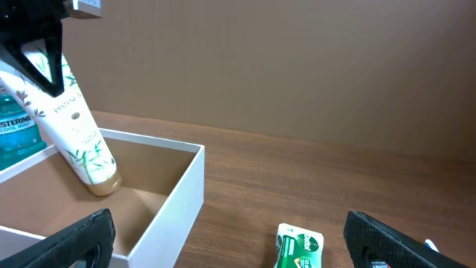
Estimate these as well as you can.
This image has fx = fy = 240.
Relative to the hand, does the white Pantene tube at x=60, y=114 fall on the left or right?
Left.
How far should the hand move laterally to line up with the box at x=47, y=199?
Left: 242 mm.
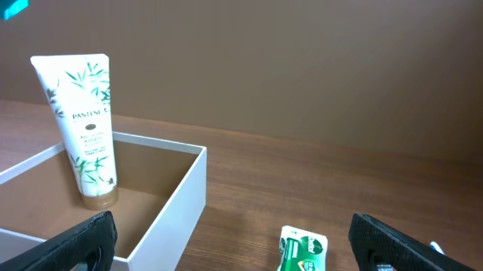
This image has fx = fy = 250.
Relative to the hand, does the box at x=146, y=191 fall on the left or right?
Left.
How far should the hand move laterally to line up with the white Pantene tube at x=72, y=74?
Left: 193 mm.
